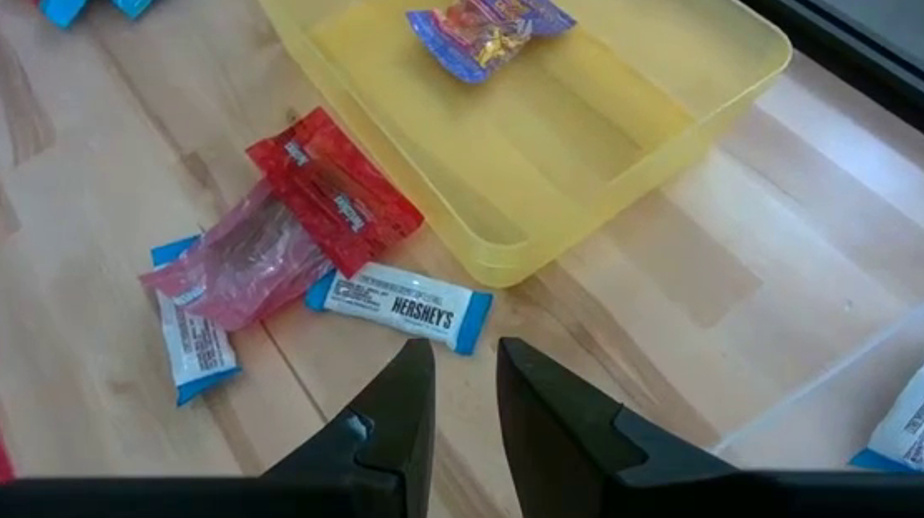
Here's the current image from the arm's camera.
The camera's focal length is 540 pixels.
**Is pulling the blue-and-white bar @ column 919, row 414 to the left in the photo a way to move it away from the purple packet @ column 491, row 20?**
no

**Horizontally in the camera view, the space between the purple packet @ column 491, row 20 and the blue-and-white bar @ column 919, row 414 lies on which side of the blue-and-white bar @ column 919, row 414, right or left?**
left

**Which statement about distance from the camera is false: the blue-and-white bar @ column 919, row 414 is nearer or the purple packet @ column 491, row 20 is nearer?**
the purple packet is nearer

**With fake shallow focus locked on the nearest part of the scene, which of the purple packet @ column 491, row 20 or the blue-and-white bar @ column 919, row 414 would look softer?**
the purple packet

